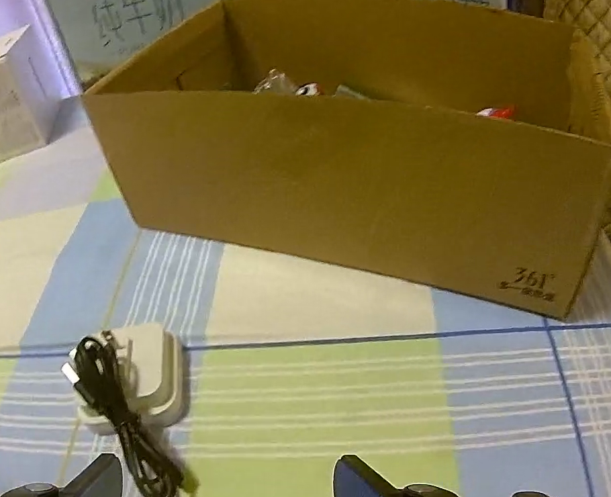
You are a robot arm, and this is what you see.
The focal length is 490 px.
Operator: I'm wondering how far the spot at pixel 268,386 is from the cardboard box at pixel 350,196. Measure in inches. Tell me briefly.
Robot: That's roughly 4.7 in.
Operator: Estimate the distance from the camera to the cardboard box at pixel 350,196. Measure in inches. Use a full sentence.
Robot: The camera is 11.6 in from the cardboard box at pixel 350,196.
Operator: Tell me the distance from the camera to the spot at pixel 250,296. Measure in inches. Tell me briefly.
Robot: 13.0 in, roughly.
